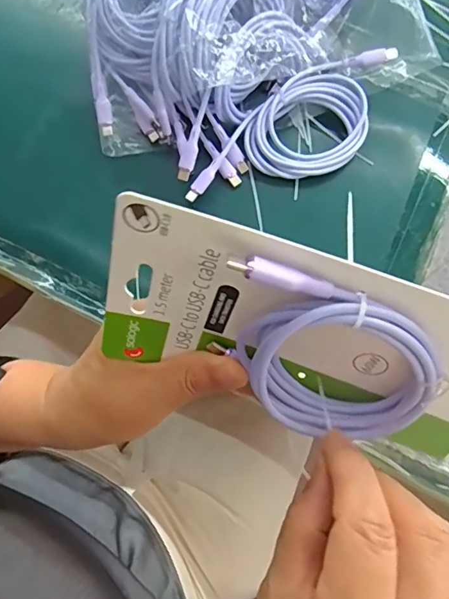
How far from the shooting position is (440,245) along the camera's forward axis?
355 mm

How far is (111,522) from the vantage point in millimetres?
361

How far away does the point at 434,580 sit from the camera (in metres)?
0.16

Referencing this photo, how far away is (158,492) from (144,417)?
0.25 m

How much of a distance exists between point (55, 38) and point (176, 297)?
31.2 centimetres

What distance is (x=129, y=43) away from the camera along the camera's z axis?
0.34 metres

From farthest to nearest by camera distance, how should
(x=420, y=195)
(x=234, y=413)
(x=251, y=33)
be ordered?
(x=234, y=413), (x=420, y=195), (x=251, y=33)

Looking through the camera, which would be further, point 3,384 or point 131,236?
point 3,384

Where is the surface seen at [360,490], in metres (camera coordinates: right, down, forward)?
(0.048, 0.067, 0.172)

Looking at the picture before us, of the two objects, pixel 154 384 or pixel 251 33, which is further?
pixel 251 33

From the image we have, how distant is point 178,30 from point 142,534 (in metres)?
0.37

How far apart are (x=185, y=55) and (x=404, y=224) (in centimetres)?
20.2

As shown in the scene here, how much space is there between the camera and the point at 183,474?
1.529ft

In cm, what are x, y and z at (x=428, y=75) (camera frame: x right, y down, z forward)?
(16.5, -18.3, 38.0)

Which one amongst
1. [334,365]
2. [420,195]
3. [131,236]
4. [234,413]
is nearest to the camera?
[131,236]

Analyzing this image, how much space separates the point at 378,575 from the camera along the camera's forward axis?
0.16 meters

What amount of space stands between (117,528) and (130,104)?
0.32 metres

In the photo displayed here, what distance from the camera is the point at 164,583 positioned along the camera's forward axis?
36.3 centimetres

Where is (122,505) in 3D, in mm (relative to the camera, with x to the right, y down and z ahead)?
(-81, 160, 383)

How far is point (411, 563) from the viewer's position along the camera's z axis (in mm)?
162

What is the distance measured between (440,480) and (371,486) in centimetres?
18.4

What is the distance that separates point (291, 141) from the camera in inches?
14.63

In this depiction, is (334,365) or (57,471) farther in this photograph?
(57,471)
